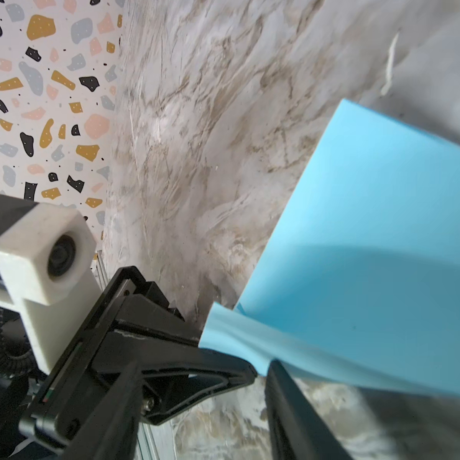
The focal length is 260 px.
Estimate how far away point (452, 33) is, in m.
0.073
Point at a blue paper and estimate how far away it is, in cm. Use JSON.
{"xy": [414, 273], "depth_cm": 7.6}
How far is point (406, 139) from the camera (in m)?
0.079
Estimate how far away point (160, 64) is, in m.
0.310
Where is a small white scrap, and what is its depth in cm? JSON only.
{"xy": [391, 50], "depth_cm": 8.7}
